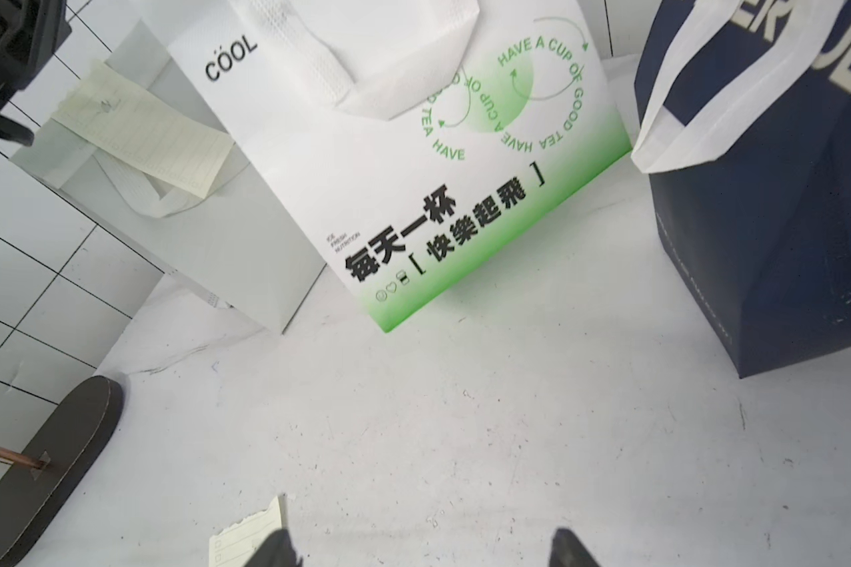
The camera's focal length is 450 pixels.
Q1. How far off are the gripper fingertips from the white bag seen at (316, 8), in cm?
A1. 24.8 cm

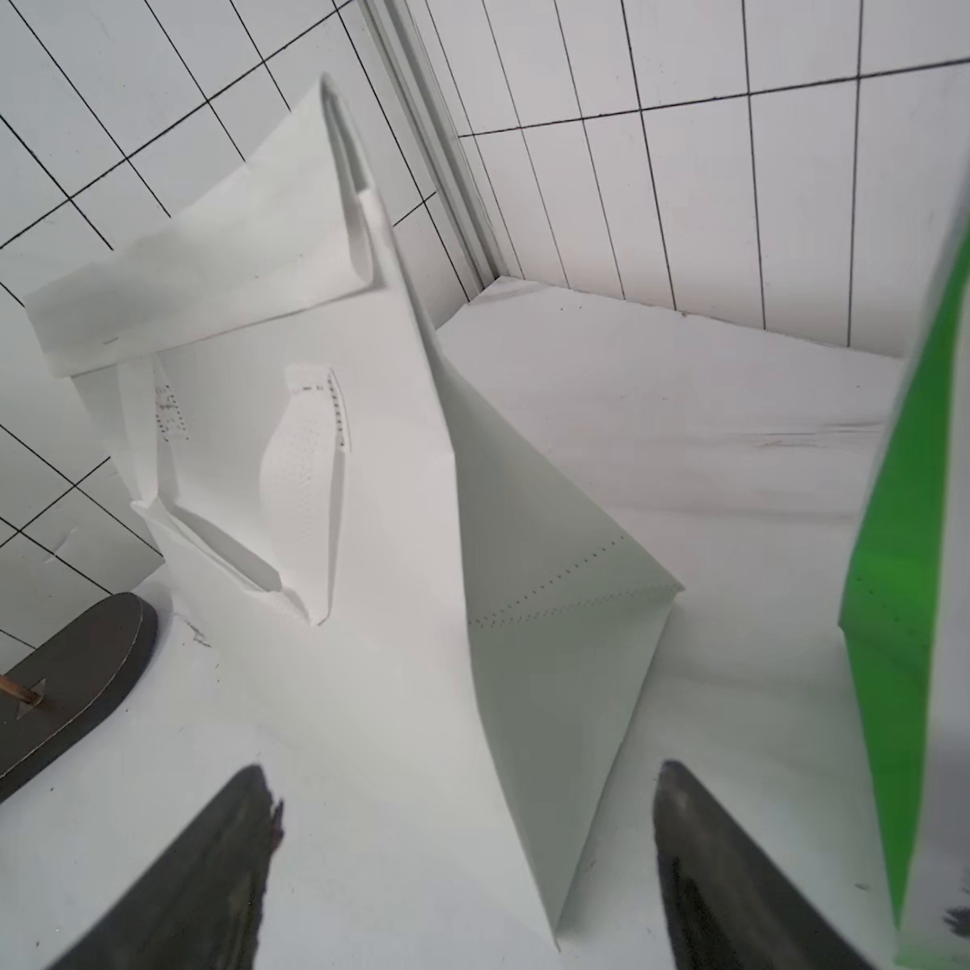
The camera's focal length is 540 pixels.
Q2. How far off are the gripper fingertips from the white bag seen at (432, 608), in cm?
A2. 5.8 cm

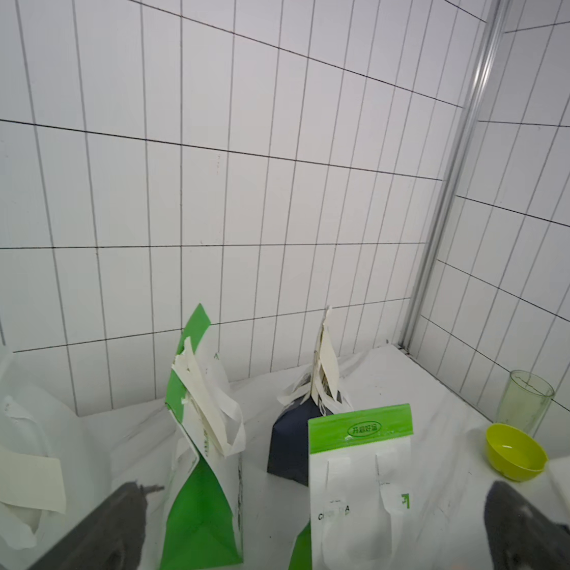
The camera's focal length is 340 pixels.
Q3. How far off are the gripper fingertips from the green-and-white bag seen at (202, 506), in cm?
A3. 38.2 cm

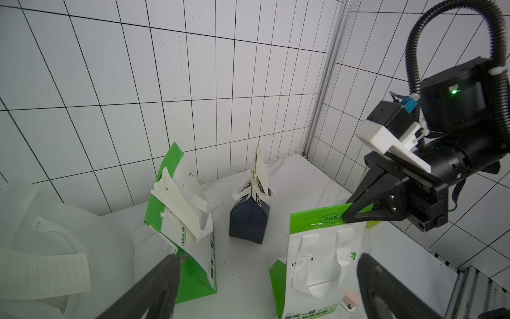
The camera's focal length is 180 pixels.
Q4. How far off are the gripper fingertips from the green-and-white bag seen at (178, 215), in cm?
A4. 26.6 cm

